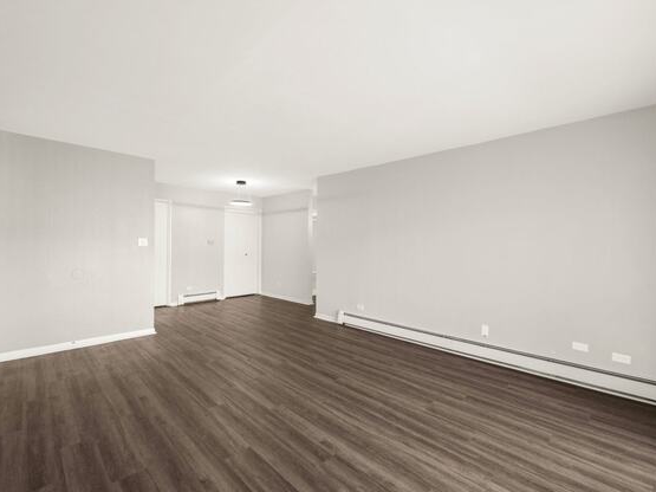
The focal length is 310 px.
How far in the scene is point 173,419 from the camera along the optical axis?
2.38 metres

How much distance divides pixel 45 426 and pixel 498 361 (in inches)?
173

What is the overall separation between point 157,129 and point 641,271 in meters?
5.10

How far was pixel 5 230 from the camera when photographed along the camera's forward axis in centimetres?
344

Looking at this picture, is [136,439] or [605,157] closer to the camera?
[136,439]

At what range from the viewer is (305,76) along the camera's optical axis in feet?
7.72

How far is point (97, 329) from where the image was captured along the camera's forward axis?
411cm

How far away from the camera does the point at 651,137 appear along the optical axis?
292cm

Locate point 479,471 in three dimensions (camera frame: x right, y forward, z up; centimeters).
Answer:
(93, 194, -140)

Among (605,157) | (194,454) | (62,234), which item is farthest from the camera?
(62,234)

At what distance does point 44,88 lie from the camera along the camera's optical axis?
2.49 m

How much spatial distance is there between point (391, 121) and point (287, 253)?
192 inches

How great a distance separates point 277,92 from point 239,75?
366 mm

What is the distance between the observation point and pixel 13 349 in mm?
3486

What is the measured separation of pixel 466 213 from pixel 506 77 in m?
1.88

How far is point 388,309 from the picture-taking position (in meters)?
4.81

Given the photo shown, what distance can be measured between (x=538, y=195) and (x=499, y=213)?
42 centimetres

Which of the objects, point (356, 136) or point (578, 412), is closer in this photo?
point (578, 412)

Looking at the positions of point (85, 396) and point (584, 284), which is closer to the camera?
point (85, 396)

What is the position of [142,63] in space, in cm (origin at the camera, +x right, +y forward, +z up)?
(-134, 215, 132)

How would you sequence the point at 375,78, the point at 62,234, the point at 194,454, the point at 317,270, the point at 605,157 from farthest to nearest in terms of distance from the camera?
1. the point at 317,270
2. the point at 62,234
3. the point at 605,157
4. the point at 375,78
5. the point at 194,454

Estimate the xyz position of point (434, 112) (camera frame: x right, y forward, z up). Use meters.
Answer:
(1.03, 3.03, 1.30)

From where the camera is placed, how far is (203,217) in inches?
282
